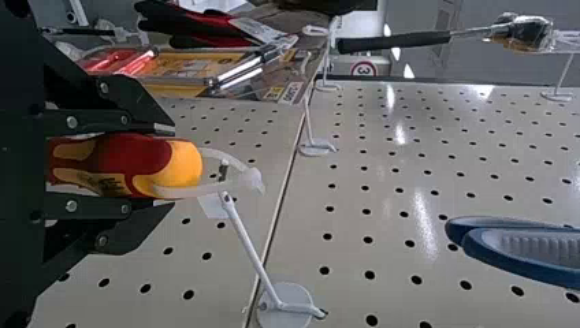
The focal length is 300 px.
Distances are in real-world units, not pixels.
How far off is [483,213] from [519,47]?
0.785 ft

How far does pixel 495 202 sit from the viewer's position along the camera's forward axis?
23.7 centimetres

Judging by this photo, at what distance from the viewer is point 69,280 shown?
0.191 meters

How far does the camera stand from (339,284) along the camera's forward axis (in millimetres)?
183

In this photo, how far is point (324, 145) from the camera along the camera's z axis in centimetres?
31.1

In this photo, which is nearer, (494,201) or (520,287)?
(520,287)

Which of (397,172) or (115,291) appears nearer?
(115,291)

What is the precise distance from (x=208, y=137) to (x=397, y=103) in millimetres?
250

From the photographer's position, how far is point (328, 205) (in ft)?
0.795

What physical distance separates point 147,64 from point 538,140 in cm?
41.8

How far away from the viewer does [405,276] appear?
0.186 metres

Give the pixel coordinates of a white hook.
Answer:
(252, 245)

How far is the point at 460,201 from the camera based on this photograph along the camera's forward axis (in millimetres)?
240

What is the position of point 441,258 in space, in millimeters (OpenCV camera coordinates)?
(97, 64, 195)

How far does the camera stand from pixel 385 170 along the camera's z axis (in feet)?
0.912

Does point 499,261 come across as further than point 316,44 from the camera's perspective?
No

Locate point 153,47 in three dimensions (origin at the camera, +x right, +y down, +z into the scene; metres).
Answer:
(-0.156, -0.128, 0.327)

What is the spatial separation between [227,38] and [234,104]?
0.088m
